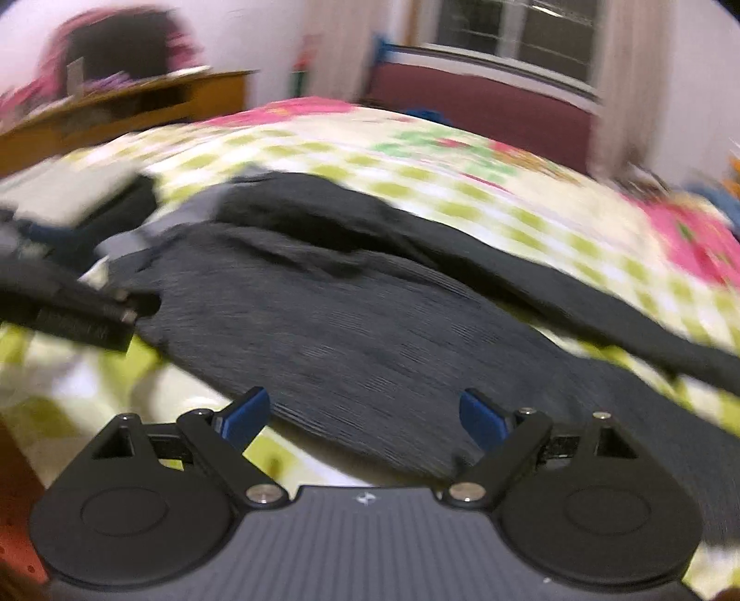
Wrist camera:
camera range to point (261, 402) (centimeters): 12
nearer to lens (the pants @ (370, 333) / point (270, 157)): pants @ (370, 333)
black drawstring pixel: no black drawstring in view
distance from camera to point (607, 114) (centimeters): 138
